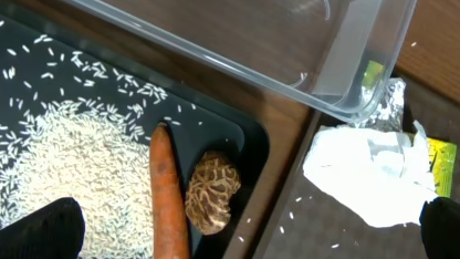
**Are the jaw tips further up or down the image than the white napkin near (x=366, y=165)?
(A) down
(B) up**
A

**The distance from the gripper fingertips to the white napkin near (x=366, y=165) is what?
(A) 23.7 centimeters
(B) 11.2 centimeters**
A

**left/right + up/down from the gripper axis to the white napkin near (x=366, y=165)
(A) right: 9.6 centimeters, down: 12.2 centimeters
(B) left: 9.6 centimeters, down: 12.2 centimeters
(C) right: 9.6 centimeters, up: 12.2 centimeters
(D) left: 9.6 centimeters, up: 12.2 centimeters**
A

